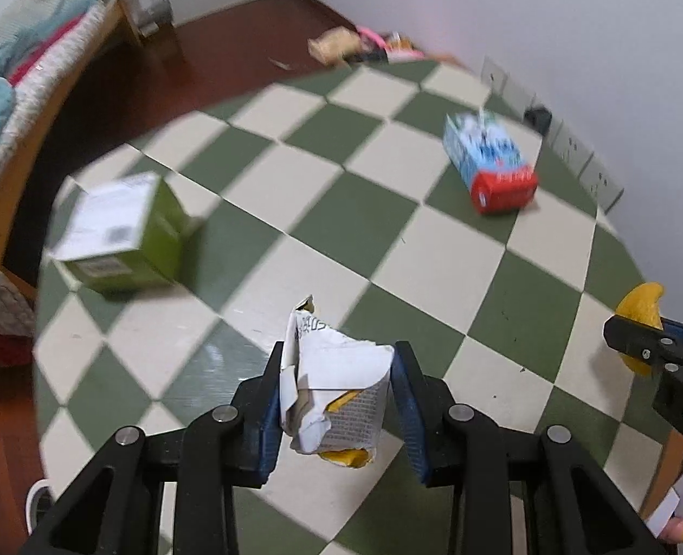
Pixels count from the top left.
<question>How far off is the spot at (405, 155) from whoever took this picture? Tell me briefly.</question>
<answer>Roughly 28.0 cm.</answer>
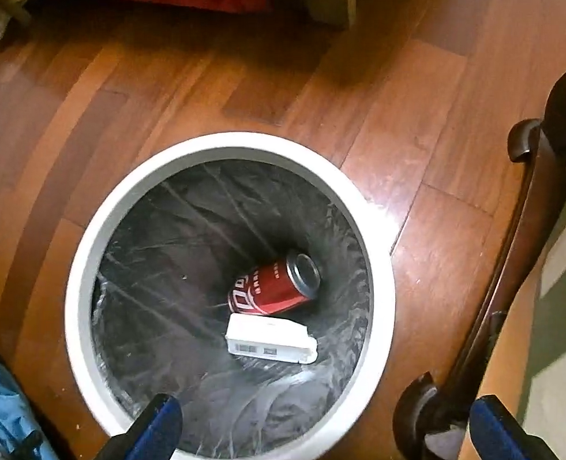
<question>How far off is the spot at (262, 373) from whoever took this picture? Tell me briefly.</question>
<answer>Roughly 41.9 cm.</answer>
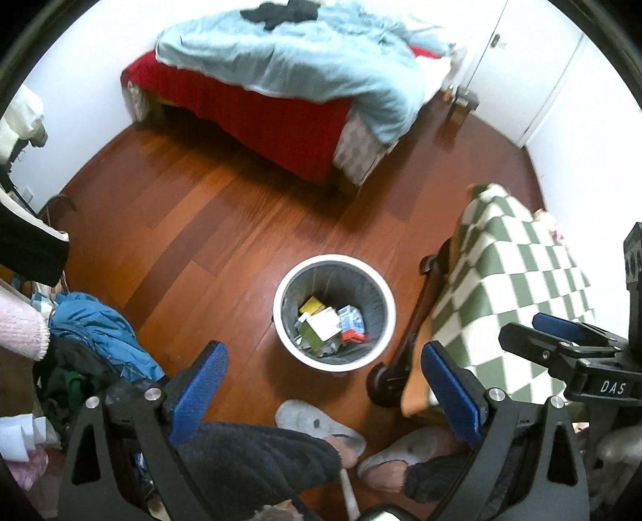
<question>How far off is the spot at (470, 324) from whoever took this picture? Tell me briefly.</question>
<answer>Roughly 35.4 cm.</answer>
